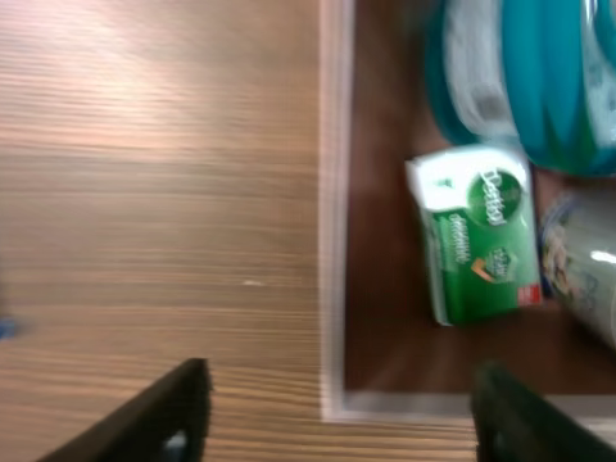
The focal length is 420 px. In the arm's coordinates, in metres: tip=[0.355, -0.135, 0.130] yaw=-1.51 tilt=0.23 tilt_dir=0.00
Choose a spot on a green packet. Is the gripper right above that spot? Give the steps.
Green packet: pixel (469, 180)
Going straight down, the gripper lands at: (338, 235)
Gap right in the picture ~ 0.062 m
Gap up in the picture ~ 0.033 m
Picture right, in the arm's axes = (cos(yaw), sin(yaw)) = (cos(-1.51), sin(-1.51)) = (0.061, -0.998)
Picture up, in the arm's axes = (-sin(yaw), cos(yaw)) = (0.998, 0.061)
Move = gap right * picture right + gap up * picture up = 0.062 * (0.061, -0.998) + 0.033 * (0.998, 0.061) = (0.037, -0.060) m
New position = tip + move = (0.355, -0.135) + (0.037, -0.060) = (0.392, -0.195) m
Length of the move = sqrt(0.037**2 + (-0.060)**2) = 0.070 m
Lined up (within 0.02 m)? 0.070 >= 0.02, so no
